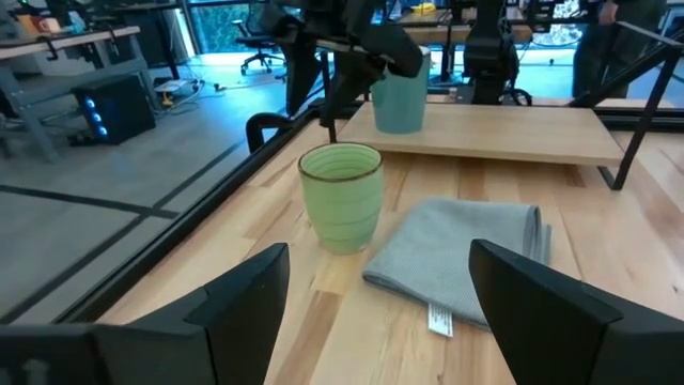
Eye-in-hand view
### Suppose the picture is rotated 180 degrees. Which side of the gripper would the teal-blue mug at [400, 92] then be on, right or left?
left

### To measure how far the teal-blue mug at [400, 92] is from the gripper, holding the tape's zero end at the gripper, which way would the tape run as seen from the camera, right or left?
right

